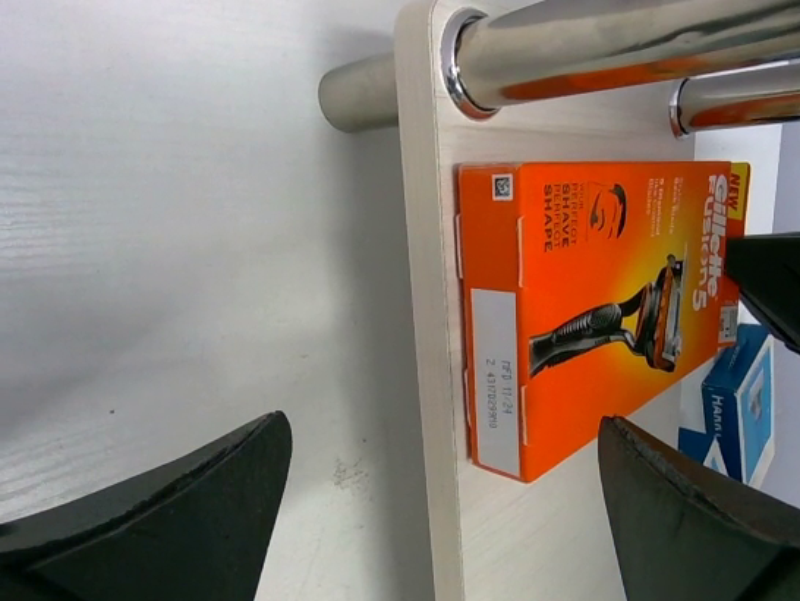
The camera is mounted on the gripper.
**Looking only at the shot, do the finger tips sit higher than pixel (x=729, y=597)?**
Yes.

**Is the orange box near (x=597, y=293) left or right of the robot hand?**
Right.

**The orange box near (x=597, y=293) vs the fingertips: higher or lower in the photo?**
Higher.

